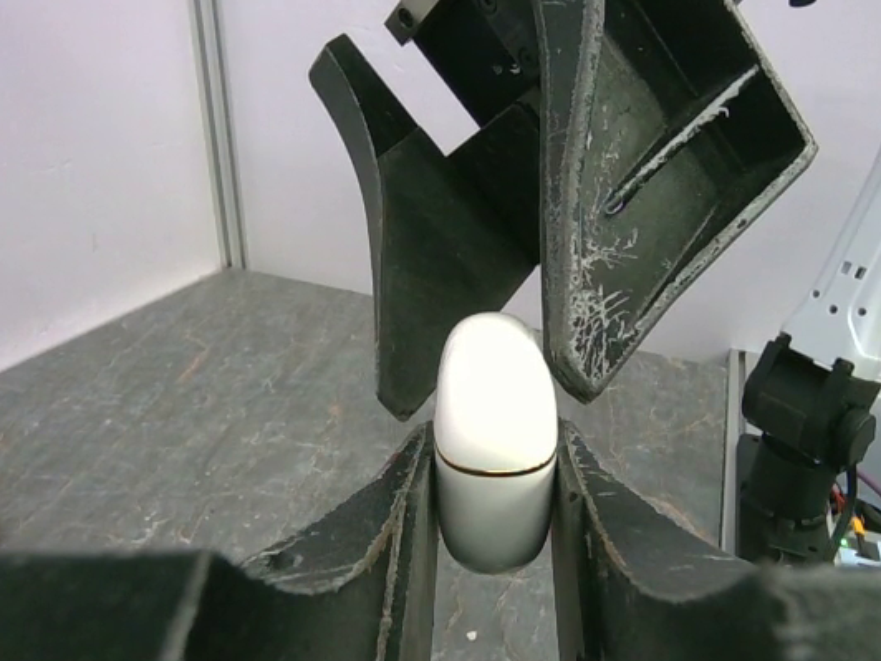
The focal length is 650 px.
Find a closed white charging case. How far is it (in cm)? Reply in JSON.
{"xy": [494, 446], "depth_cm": 11.1}
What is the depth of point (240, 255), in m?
0.975
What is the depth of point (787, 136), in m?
0.144
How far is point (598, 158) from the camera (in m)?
0.131
